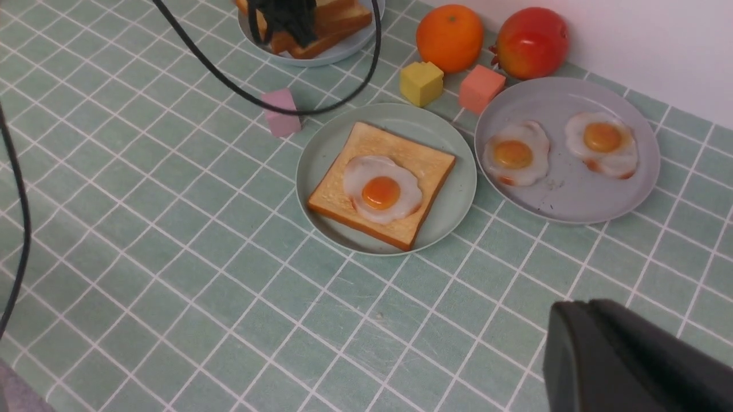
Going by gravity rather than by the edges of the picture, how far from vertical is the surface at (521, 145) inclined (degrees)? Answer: 82°.
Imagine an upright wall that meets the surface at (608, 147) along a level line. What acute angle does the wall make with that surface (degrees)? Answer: 79°.
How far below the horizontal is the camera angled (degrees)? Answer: 60°.
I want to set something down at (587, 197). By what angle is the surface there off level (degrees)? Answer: 0°.
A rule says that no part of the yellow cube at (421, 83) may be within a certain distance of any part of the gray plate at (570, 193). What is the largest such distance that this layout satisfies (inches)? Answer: 2 inches.
